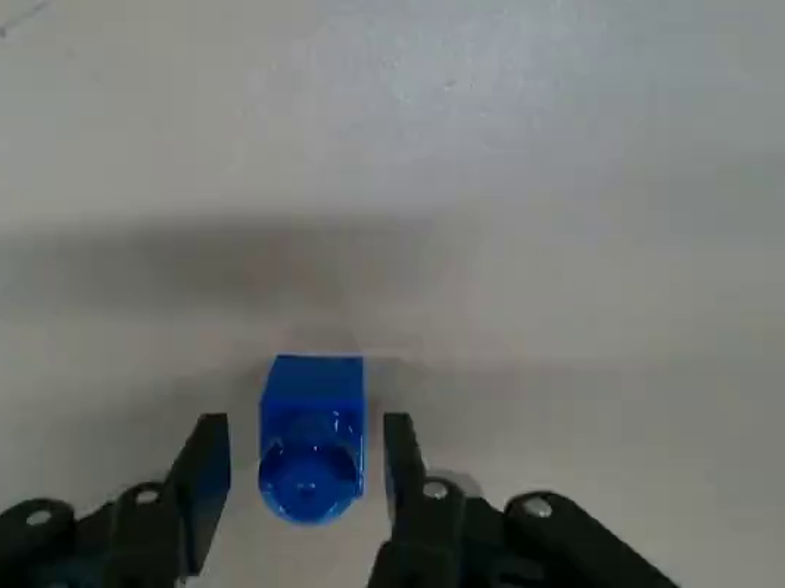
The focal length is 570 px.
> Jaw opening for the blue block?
1.1 inches.
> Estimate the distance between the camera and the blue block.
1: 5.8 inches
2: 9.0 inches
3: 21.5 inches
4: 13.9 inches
1: 5.8 inches
